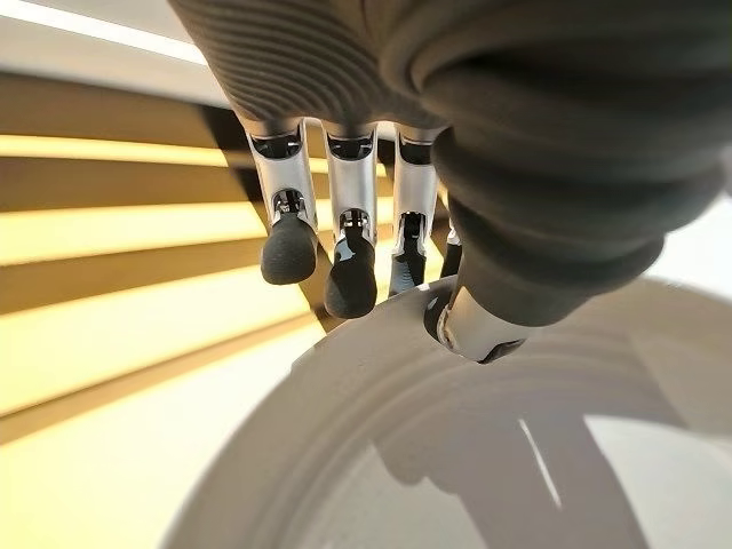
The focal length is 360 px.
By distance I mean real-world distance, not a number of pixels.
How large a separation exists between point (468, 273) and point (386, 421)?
3.13 inches

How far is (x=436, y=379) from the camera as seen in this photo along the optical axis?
141 millimetres

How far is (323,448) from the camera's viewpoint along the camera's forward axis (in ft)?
0.422

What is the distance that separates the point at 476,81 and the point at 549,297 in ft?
0.137

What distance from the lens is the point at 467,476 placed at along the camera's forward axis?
133mm

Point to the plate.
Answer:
[480,459]

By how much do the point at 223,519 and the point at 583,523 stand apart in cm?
11.9

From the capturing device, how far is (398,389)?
0.451 feet

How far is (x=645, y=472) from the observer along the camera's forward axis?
0.130 m

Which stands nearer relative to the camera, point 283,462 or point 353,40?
point 353,40

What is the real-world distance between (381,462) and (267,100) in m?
0.125

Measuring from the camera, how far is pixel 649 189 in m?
0.052

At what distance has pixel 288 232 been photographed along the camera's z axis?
0.416 feet

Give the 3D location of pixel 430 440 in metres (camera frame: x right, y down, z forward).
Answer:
(0.022, 0.056, 0.139)

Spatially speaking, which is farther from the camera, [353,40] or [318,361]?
[318,361]

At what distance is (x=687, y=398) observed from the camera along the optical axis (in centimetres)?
13.7

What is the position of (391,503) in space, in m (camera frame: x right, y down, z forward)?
(0.006, 0.075, 0.129)
